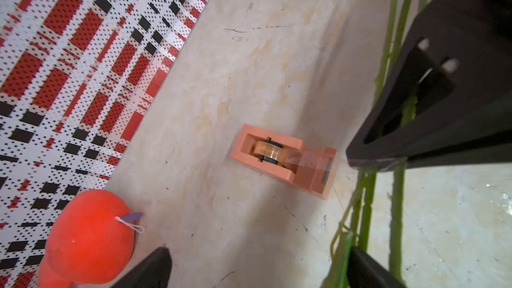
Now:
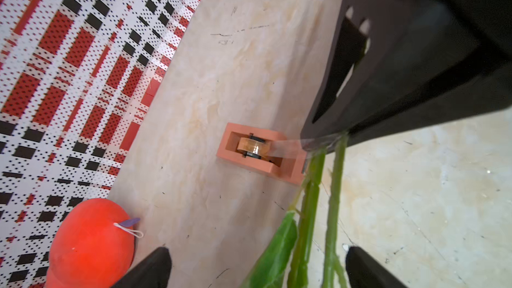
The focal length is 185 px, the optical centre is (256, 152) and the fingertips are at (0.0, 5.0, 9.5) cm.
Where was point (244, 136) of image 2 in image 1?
[261, 140]
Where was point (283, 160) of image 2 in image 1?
[299, 167]
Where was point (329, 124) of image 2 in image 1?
[390, 149]
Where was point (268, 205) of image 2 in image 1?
[278, 210]
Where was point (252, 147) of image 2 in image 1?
[270, 151]
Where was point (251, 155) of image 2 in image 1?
[268, 160]
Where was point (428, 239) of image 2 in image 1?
[442, 258]
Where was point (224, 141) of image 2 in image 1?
[239, 142]
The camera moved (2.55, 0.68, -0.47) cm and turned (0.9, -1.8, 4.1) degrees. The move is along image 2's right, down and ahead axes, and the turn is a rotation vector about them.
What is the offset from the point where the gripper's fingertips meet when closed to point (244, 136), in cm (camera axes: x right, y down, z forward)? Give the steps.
Same point in image 1: (261, 140)
Lens distortion: small
Corrected for the turn = (261, 140) rotated by (-0.9, 1.8, -4.1) degrees = (266, 142)
Disparity in x = 266 - 244 = 22 px
Pixels from centre = 266 - 256 = 10 px
Depth = (focal length * move right - pixels from centre * move ahead) / disparity = (185 * 2.55 - 10 * (-0.47)) / 22 = (471.75 - (-4.7)) / 22 = 476.45 / 22 = 21.7 cm
Right of the camera ≈ -1.4 cm
Down from the camera ≈ -1.7 cm
From the fingertips = (right, down, depth) - fingertips = (-1.4, -1.7, 21.7) - (0.0, 5.0, 9.5) = (-1.4, -6.7, 12.2) cm
Would closing now pinch that exact spot? no
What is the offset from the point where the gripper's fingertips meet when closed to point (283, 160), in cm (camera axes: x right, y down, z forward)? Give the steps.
Same point in image 1: (299, 167)
Lens distortion: small
Corrected for the turn = (299, 167) rotated by (-0.9, 1.8, -4.1) degrees = (306, 167)
Disparity in x = 306 - 283 = 23 px
Pixels from centre = 306 - 256 = 50 px
Depth = (focal length * move right - pixels from centre * move ahead) / disparity = (185 * 2.55 - 50 * (-0.47)) / 23 = (471.75 - (-23.5)) / 23 = 495.25 / 23 = 21.5 cm
Right of the camera ≈ 3.0 cm
Down from the camera ≈ 0.9 cm
From the fingertips = (right, down, depth) - fingertips = (3.0, 0.9, 21.5) - (0.0, 5.0, 9.5) = (3.0, -4.1, 12.0) cm
Would closing now pinch that exact spot? no
